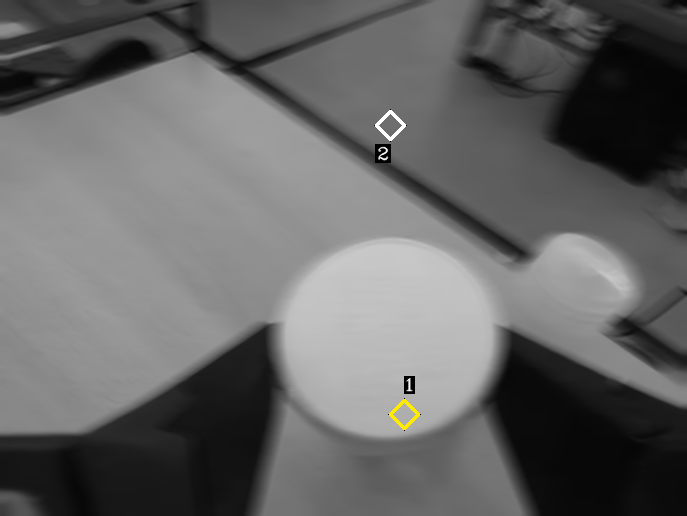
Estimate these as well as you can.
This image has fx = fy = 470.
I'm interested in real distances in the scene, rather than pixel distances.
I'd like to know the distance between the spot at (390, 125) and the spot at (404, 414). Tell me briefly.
Around 2.050 m.
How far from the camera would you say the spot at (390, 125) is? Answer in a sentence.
I'd estimate 2.033 m.
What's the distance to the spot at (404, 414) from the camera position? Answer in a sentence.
The depth is 0.084 m.
